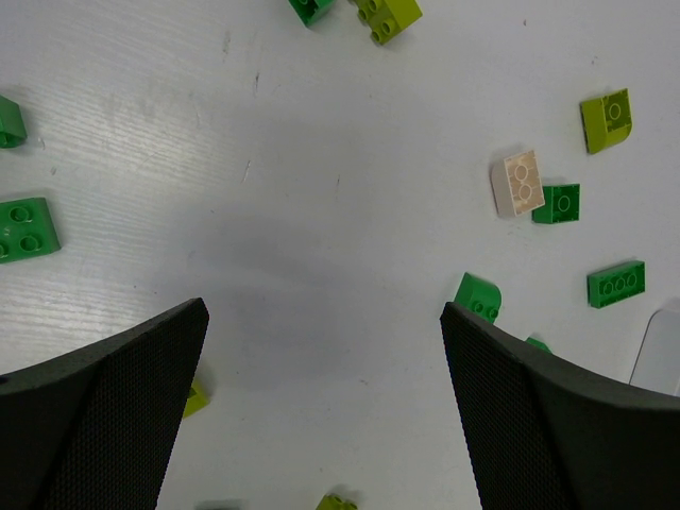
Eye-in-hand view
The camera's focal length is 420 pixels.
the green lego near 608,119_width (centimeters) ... 4.1
